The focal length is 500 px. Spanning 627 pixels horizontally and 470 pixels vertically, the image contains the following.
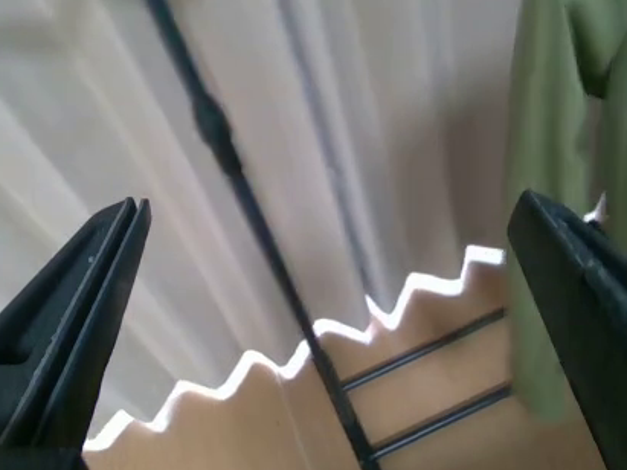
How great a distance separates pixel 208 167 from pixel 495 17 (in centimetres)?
51.4

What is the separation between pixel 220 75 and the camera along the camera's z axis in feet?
2.342

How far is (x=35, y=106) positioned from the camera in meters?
0.625

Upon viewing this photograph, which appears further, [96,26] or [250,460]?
[250,460]

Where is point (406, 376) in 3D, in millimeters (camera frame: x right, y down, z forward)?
(201, 308, 1108)

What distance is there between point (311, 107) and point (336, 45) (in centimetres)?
9.4

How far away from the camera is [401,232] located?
3.521ft

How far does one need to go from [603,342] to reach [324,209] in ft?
2.626

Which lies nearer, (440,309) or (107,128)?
(107,128)

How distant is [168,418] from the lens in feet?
3.899

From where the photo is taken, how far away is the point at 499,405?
1.026m

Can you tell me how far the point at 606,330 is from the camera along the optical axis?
0.320ft

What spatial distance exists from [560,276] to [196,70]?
16.46 inches

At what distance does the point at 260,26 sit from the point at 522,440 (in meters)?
0.880

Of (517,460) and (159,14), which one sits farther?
(517,460)

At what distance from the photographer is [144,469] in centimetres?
112.3

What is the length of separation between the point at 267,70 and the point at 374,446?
0.762 m

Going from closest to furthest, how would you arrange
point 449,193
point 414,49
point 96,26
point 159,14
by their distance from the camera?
point 159,14 → point 96,26 → point 414,49 → point 449,193

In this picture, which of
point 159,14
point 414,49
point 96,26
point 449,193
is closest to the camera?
point 159,14

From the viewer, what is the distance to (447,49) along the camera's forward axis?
81.4 cm

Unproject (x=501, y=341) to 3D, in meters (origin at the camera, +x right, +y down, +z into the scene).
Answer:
(0.411, 0.233, 1.122)

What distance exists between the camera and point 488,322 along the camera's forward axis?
1142 millimetres

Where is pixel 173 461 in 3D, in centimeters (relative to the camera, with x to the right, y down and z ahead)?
(-32.1, 51.4, 112.0)
